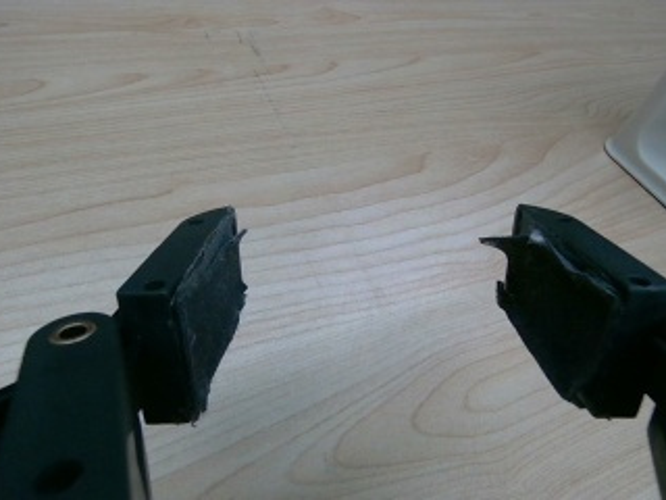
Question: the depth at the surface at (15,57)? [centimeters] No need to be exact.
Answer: 25

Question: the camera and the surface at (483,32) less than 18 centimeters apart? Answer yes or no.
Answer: No

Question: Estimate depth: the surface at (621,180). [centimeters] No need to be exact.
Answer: 27

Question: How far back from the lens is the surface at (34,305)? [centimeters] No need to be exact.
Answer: 16

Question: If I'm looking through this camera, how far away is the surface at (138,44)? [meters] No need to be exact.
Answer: 0.28

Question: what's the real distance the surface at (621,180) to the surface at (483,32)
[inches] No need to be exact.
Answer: 7

